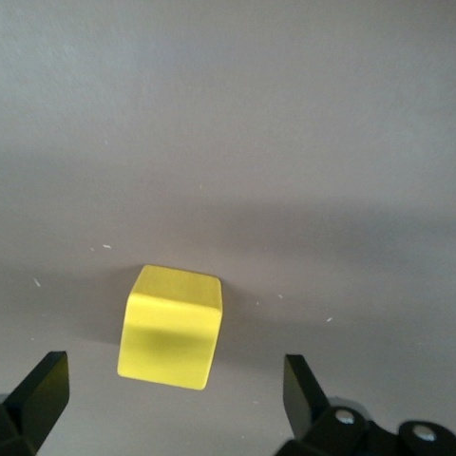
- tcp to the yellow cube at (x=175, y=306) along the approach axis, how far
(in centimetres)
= 3
